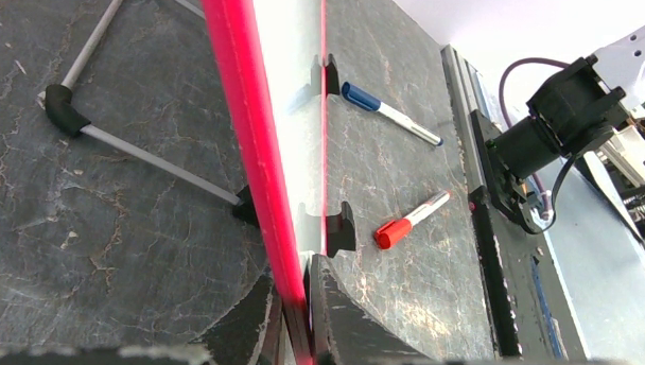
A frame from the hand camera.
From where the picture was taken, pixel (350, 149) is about three hundred sixty-nine millimetres away.
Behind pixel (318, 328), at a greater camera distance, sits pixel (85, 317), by seventy-three millimetres.
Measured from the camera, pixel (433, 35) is eight hundred six millimetres away.
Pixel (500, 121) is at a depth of seven hundred forty-four millimetres.
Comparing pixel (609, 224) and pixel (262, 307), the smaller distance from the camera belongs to pixel (262, 307).
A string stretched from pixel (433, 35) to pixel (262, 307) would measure seven hundred eighty-five millimetres.
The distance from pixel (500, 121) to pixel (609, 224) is three hundred twenty-two millimetres.
